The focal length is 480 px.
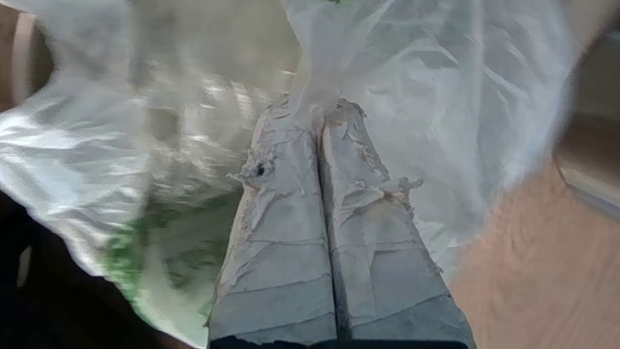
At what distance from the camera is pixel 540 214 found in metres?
0.559

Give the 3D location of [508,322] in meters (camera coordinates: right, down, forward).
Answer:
(0.236, 0.176, 0.611)

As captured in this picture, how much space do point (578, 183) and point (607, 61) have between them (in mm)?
124

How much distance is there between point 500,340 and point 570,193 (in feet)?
0.658

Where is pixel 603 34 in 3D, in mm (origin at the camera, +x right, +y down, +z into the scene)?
(293, -142, 496)

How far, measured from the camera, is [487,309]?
0.605 m

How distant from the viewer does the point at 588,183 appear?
49.7 cm

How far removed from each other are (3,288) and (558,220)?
1.816 ft

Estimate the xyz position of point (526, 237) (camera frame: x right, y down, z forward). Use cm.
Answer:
(24.2, 6.9, 56.8)

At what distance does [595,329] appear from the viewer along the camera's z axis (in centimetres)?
61.1

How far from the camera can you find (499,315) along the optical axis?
0.607 meters

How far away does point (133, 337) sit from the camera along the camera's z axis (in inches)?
21.47

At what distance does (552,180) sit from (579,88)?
0.103 meters

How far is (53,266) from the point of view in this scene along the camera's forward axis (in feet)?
1.812

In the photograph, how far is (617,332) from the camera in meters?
0.611

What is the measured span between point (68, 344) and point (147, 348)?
8.05 inches

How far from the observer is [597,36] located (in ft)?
1.631
